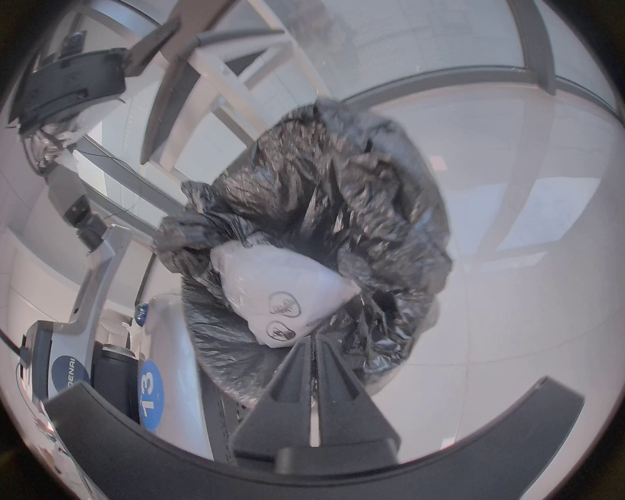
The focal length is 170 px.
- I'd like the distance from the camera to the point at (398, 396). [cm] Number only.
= 22.5
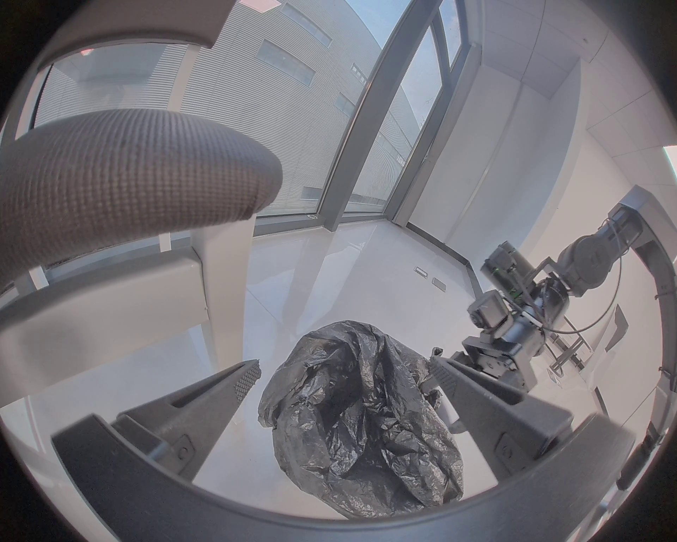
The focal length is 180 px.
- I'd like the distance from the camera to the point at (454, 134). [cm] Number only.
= 165.2
